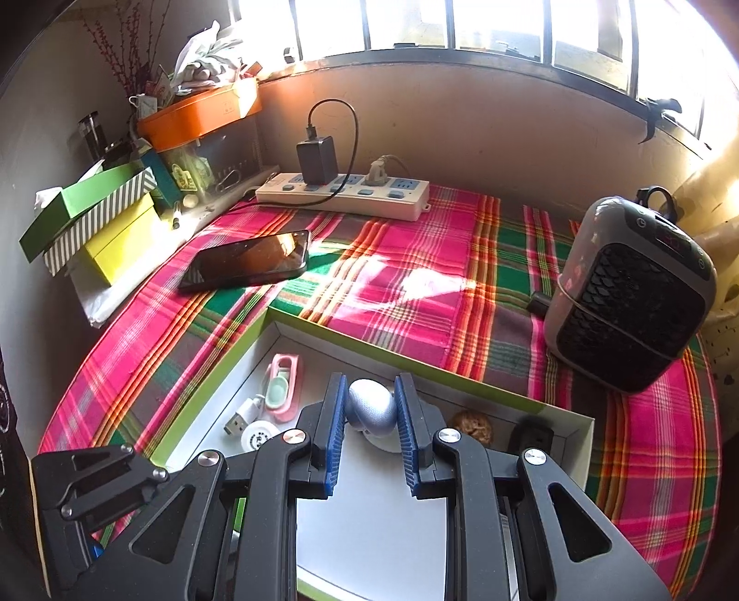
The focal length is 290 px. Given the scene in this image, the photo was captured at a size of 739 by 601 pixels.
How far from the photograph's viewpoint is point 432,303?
0.785 feet

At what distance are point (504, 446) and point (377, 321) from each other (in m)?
0.137

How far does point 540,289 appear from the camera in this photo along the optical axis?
0.800 ft

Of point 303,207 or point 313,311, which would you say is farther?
point 303,207

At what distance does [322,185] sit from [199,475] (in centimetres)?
38.3

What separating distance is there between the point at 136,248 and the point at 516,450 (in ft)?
1.840

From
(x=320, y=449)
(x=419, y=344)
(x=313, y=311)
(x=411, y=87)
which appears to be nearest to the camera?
(x=320, y=449)

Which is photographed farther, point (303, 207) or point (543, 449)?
point (303, 207)

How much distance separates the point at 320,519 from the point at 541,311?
23.6 cm

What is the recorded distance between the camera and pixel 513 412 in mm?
151

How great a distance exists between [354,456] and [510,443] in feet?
0.326

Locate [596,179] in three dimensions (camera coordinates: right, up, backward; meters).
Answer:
(0.334, 0.190, -0.281)

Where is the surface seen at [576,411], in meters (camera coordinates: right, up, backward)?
(0.155, -0.075, -0.159)

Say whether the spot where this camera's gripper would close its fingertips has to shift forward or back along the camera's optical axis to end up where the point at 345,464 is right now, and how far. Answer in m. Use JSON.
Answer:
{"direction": "forward", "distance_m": 0.029}

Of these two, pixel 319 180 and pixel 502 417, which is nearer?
pixel 502 417

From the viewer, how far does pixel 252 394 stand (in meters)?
0.194

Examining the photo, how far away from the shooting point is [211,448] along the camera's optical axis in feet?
0.539

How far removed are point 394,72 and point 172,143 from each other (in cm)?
39.5

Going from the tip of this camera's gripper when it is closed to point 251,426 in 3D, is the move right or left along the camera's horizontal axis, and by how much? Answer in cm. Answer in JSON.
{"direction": "left", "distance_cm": 7.4}

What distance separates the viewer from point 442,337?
0.217m

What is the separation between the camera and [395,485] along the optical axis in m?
0.147

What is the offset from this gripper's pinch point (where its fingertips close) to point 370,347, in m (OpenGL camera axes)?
(0.001, 0.013, -0.047)

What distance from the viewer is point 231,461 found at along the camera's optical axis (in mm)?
70

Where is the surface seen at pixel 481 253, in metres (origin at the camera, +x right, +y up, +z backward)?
(0.121, 0.060, -0.284)

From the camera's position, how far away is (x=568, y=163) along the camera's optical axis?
29.4 cm

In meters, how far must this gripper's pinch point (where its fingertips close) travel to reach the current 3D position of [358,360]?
0.065

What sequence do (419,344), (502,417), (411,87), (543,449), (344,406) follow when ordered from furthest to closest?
(411,87) > (419,344) > (502,417) > (543,449) > (344,406)
